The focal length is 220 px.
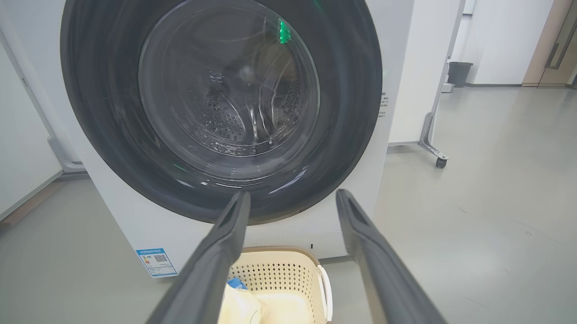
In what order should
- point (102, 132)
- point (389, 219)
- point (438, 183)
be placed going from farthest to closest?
1. point (438, 183)
2. point (389, 219)
3. point (102, 132)

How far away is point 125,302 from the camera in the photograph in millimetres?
547

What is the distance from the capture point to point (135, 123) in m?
0.37

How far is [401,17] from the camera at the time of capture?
12.93 inches

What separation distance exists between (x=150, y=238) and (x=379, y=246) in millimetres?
564

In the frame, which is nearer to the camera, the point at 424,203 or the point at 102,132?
the point at 102,132

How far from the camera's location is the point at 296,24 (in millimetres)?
308

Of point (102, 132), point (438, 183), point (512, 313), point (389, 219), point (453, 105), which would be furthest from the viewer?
point (453, 105)

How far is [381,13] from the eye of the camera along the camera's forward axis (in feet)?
1.06

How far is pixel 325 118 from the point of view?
1.261ft

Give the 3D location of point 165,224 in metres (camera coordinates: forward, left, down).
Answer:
(0.483, 0.269, 0.113)

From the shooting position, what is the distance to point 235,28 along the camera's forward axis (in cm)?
33.9

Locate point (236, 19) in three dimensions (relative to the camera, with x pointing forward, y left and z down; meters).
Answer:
(0.327, 0.077, -0.235)

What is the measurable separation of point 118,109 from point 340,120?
1.188ft

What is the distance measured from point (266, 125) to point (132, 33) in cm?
25.2

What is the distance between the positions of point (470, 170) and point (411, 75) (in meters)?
0.54

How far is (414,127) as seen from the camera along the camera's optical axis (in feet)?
3.71

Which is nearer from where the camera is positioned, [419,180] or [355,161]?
[355,161]

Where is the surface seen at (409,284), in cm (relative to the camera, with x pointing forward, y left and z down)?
(6.0, -3.4, 3.1)

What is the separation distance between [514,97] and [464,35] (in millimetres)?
929

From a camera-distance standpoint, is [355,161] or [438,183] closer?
[355,161]

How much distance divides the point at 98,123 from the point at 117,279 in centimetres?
49.2

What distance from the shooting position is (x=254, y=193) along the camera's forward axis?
1.419 ft
